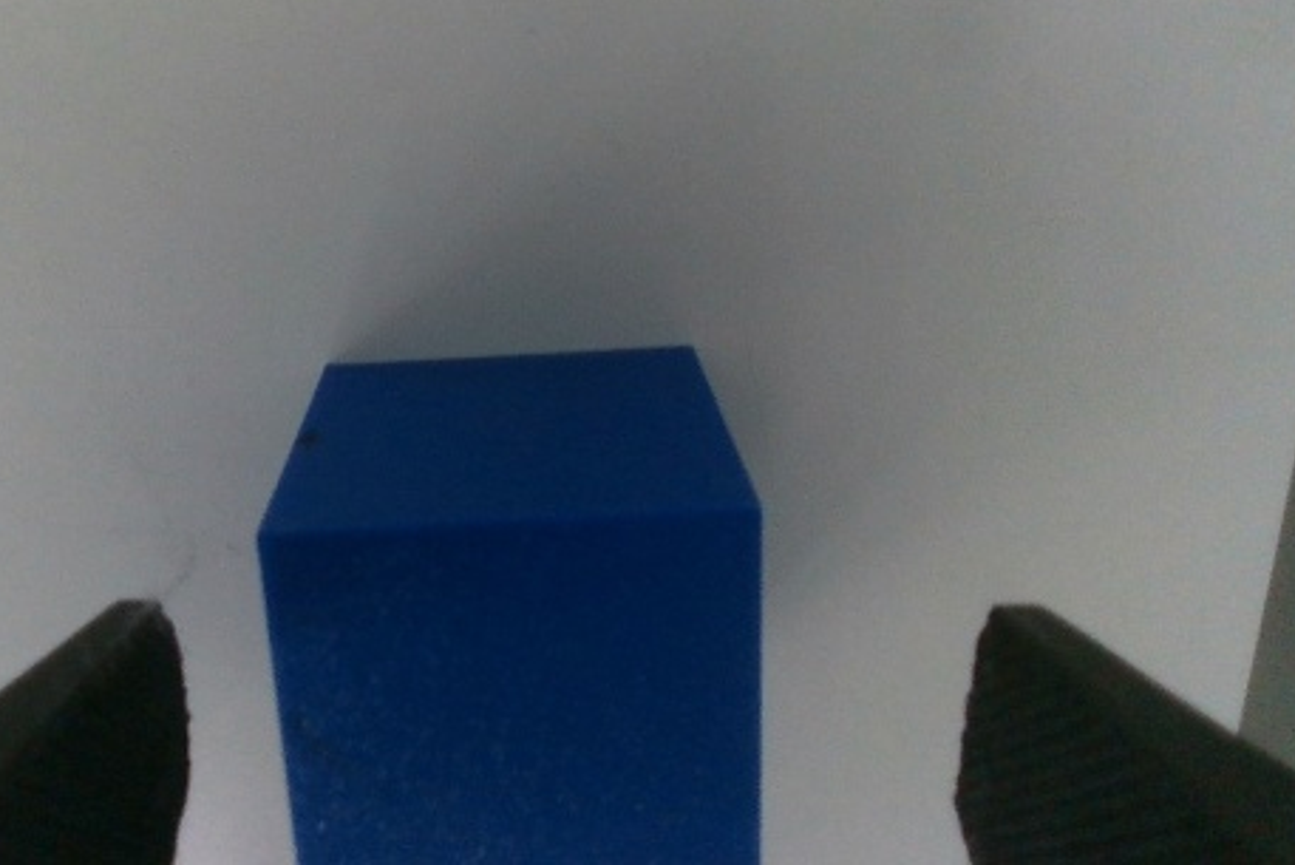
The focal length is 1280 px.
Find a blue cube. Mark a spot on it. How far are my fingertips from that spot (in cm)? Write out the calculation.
Where the fingertips would meet: pixel (582, 693), depth ≈ 11.9 cm
Blue cube: pixel (517, 596), depth ≈ 13.7 cm
Ahead = object depth − fingertip depth = 13.7 − 11.9 = 1.8 cm
Right of the fingertips ≈ -0.6 cm
Down from the fingertips ≈ -0.5 cm
Distance = √(ahead² + right² + down²) = √(1.8² + (-0.6)² + (-0.5)²) = 2.0 cm
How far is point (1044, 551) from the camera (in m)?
0.187
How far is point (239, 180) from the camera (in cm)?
16.9
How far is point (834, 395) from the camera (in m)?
0.176
